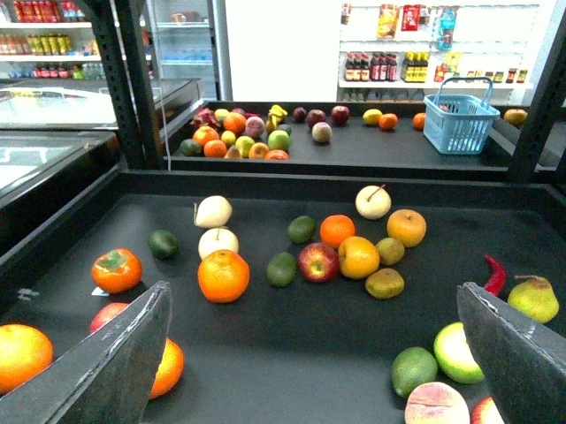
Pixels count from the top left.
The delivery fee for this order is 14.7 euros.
[request] Camera-to-red chilli at x=496, y=274 range, in cm?
[reply] 68.1 centimeters
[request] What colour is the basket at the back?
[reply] The basket is light blue.
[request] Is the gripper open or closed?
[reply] The gripper is open, with its two fingers wide apart.
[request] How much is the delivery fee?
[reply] 14.7 euros
[request] whether point x=16, y=357 is farther from the viewer than the persimmon at x=117, y=270
[reply] no
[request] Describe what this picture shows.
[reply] Assorted fruit and vegetables are spread out on a dark surface in what looks like a shop, with more produce, a basket and shelves of bottles and packets behind them.
